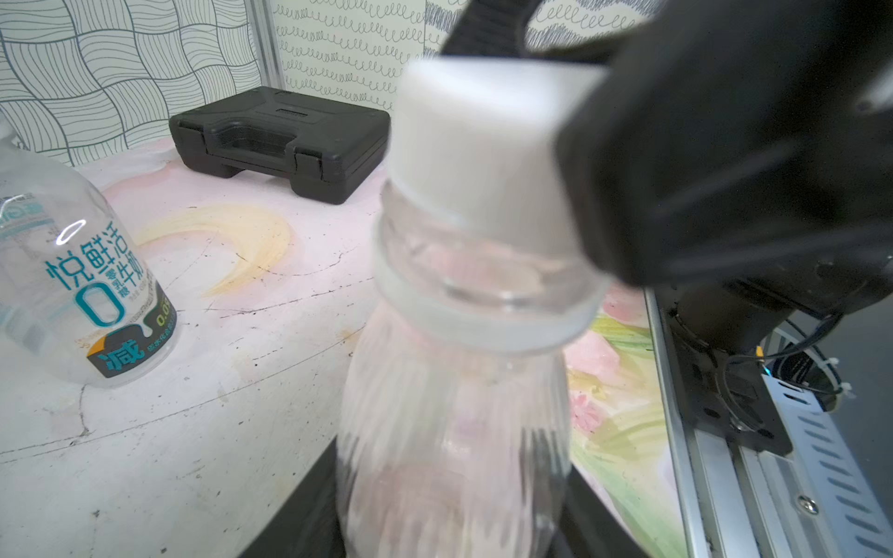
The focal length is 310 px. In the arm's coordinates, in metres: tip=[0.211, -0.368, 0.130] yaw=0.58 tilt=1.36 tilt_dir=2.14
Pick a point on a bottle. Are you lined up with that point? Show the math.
Bottle: at (88, 315)
Going straight down, the gripper lands at: (428, 552)
Offset right in the image ≈ -0.200 m
Offset up in the image ≈ 0.083 m
Image right, in the arm's axes = (cos(yaw), sin(yaw)) = (cos(0.58), sin(0.58)) = (0.836, 0.548)
Image up, in the arm's axes = (-sin(yaw), cos(yaw)) = (-0.548, 0.836)
Move = offset right * image right + offset up * image up = -0.200 * (0.836, 0.548) + 0.083 * (-0.548, 0.836) = (-0.213, -0.040) m
Target = tip + move = (0.211, -0.368) + (-0.213, -0.040) = (-0.002, -0.408) m
Distance to move = sqrt((-0.213)^2 + (-0.040)^2) = 0.217 m
Lined up (within 0.02 m)? 0.217 >= 0.02, so no
